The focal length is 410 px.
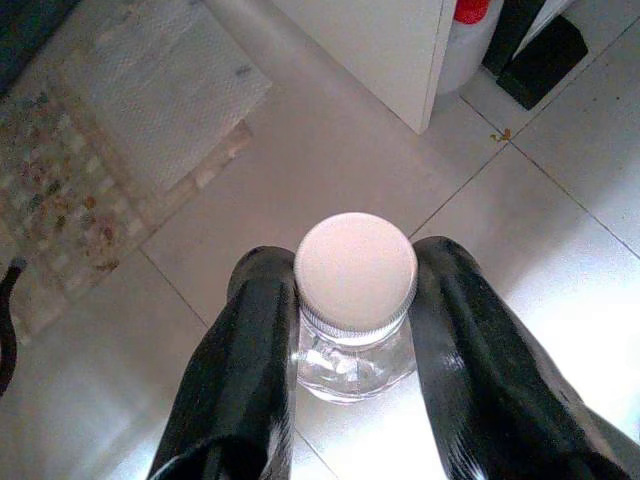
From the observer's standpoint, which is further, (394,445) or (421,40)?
(394,445)

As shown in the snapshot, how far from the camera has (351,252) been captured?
0.286ft

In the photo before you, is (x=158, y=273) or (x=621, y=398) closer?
(x=621, y=398)

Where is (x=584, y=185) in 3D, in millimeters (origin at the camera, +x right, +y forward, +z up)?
(405, 623, 81)

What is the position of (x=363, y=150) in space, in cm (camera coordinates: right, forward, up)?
(6.8, 68.7, 14.8)

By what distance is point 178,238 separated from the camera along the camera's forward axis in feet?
2.487

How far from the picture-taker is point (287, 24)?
72.3 centimetres

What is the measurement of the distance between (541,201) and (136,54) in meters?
0.784

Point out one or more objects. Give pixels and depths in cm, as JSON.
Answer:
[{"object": "pale tiled floor", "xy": [561, 160], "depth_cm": 63.0}, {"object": "white screw cap", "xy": [355, 273], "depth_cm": 8.5}]

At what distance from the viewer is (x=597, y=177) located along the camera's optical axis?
0.620 meters

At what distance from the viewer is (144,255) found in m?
0.772

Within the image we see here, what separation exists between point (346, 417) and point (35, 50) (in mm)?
950

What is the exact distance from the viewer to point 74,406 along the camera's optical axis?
81.0 centimetres

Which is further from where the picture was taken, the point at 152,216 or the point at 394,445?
the point at 152,216

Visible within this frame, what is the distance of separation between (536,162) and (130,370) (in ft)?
2.680

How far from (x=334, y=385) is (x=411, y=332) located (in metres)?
0.040

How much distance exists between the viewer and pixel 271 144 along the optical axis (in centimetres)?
72.4

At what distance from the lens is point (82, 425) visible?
0.806 m
